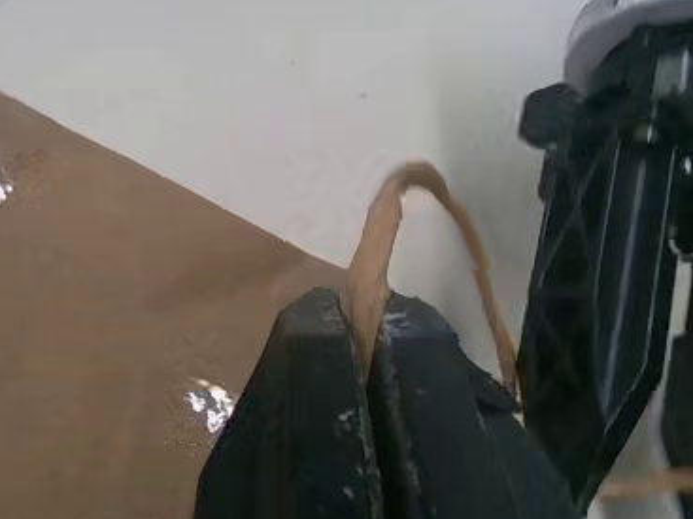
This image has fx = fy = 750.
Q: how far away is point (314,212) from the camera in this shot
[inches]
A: about 11.2 inches
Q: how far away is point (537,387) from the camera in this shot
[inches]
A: about 5.2 inches
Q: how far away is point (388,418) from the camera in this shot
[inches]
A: about 2.7 inches
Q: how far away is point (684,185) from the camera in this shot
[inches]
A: about 5.5 inches
